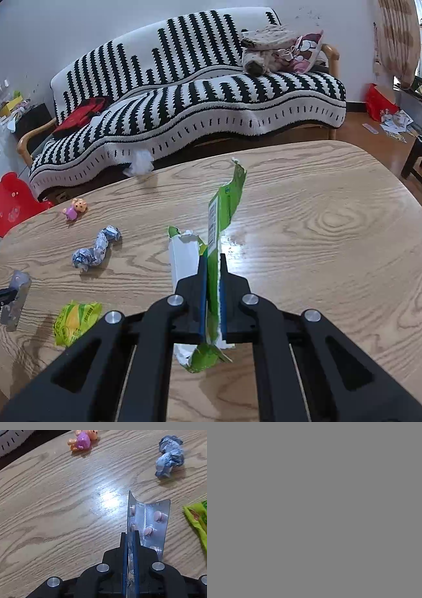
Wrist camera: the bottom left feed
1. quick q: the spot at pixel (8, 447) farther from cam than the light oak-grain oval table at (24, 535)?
Yes
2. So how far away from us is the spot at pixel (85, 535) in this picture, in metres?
Approx. 0.208 m
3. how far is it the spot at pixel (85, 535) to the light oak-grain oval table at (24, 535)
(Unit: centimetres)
Approx. 10.1 cm
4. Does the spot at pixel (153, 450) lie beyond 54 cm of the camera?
No
